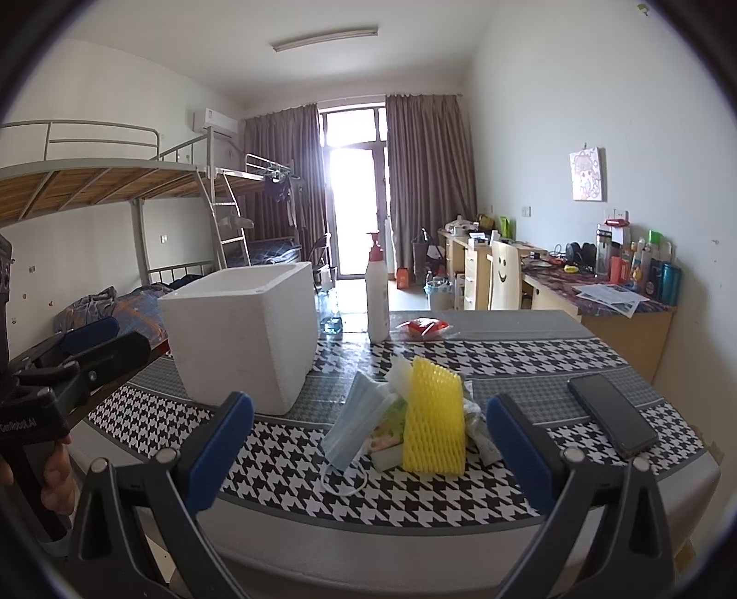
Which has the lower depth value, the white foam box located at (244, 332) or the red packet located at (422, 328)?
The white foam box.
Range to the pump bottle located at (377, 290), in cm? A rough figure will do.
49 centimetres.
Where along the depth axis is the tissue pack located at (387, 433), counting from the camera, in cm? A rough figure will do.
28 centimetres.
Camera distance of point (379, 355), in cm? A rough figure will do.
48 centimetres.
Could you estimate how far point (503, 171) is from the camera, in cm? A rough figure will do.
239 centimetres.
